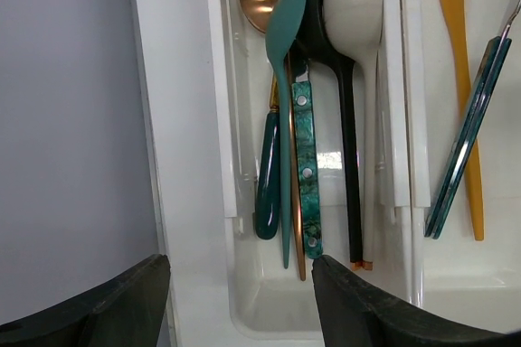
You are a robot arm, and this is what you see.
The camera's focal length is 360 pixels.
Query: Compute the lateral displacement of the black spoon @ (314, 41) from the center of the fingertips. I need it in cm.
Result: 4.1 cm right
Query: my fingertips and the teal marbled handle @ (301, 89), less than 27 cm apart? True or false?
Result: true
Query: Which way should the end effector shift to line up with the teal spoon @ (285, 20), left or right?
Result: right
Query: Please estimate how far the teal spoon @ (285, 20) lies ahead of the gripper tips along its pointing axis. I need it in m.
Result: 0.132 m
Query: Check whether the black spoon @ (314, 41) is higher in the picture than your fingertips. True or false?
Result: true
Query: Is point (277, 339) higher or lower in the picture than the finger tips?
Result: lower
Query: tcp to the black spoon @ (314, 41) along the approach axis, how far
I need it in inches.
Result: 4.8 in
